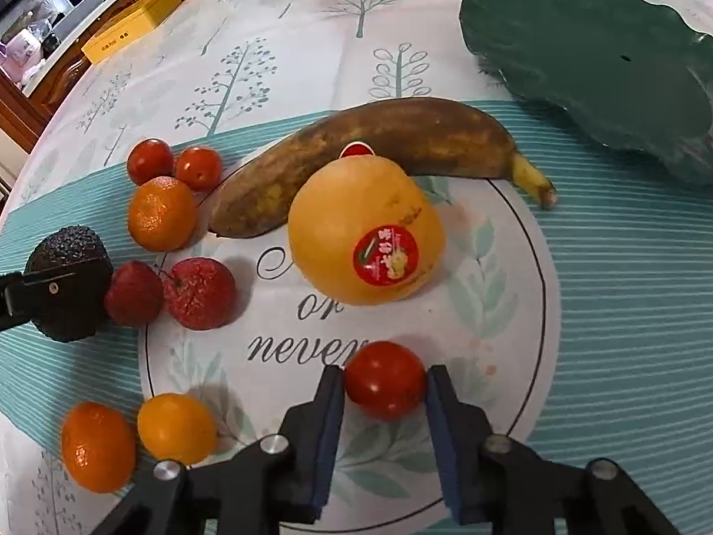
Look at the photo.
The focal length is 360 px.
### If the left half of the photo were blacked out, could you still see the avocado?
no

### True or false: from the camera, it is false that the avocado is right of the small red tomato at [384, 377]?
true

